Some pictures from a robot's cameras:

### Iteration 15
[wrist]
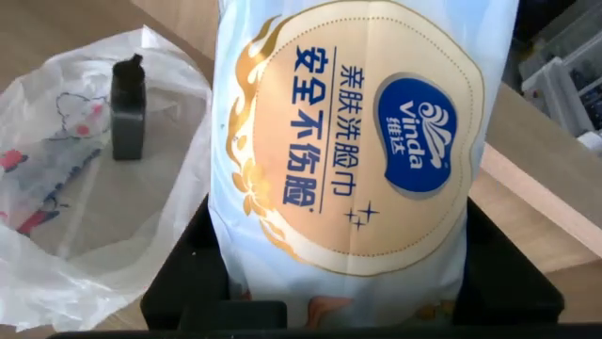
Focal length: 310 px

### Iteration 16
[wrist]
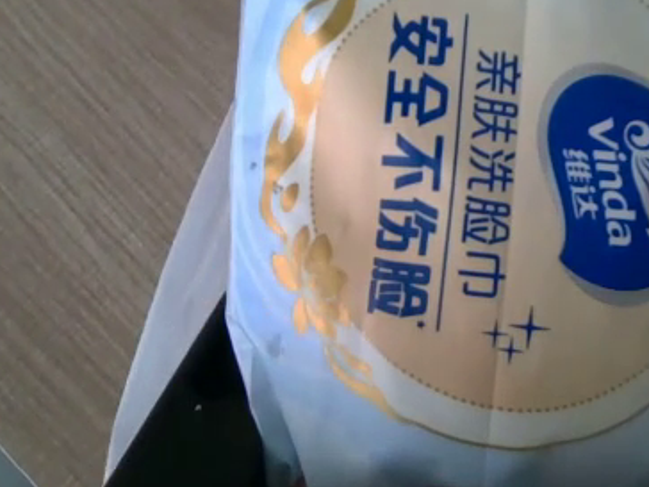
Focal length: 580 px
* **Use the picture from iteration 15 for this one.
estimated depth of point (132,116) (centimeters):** 36.0
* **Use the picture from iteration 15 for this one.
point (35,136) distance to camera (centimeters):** 36.1
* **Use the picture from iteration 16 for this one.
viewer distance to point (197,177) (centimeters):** 23.9
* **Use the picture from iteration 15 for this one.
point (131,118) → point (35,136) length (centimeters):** 11.7
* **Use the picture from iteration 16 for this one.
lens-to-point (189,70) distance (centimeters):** 24.9
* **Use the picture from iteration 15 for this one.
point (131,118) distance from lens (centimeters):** 36.1
